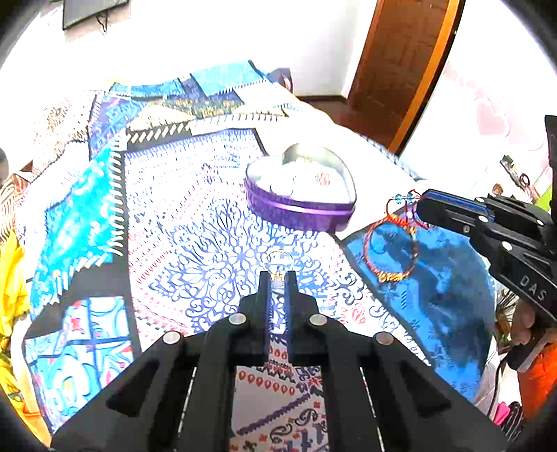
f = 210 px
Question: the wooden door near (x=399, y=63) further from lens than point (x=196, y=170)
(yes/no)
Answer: yes

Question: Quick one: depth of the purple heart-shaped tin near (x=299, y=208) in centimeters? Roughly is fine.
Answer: 17 cm

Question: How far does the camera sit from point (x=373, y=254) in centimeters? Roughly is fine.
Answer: 17 cm

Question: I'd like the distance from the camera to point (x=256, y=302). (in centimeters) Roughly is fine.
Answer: 9 cm

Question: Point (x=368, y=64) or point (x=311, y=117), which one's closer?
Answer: point (x=311, y=117)

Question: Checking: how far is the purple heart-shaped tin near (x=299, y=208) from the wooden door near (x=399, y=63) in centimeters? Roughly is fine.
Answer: 193 cm

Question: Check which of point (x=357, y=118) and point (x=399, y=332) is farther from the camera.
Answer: point (x=357, y=118)

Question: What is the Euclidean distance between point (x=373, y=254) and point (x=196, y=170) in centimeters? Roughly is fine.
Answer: 19 cm

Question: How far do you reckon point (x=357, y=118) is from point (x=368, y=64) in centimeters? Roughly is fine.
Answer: 58 cm

